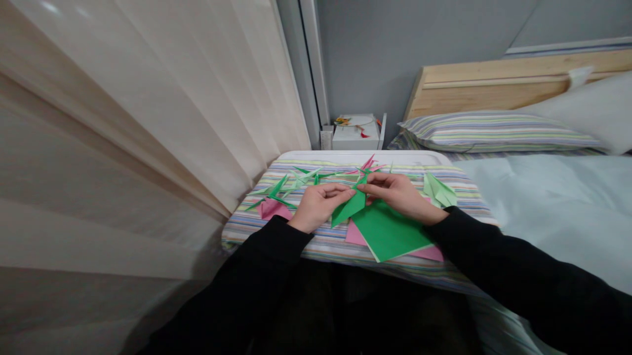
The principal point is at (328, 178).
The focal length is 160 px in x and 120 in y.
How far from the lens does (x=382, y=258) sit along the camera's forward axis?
23.4 centimetres

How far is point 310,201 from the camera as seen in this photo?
250 mm

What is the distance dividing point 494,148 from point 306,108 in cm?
90.0

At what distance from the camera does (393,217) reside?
29.1 cm

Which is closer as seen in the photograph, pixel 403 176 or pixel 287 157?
pixel 403 176

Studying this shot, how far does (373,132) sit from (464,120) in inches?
15.53

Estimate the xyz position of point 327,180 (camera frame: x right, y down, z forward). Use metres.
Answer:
(-0.002, 0.005, 0.376)

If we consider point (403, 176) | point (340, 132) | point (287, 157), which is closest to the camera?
point (403, 176)

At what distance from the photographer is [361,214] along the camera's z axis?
305mm

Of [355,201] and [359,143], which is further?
[359,143]

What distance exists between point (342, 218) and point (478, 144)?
2.737ft

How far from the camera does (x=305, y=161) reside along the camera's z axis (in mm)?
449

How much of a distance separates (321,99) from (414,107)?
590 millimetres

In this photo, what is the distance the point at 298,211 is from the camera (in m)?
0.255

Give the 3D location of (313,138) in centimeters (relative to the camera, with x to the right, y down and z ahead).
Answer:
(-8.4, -31.1, 90.6)

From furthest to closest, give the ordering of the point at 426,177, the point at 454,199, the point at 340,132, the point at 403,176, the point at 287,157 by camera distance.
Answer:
the point at 340,132 > the point at 287,157 > the point at 426,177 > the point at 454,199 > the point at 403,176

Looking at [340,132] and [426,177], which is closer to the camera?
[426,177]

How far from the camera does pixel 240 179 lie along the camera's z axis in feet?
1.212

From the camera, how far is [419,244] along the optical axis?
0.247 meters

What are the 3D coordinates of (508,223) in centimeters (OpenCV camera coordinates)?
(44.2, 14.2, 38.4)

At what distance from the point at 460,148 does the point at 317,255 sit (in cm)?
86.2

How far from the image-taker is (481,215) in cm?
28.3

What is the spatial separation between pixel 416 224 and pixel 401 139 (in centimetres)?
105.6
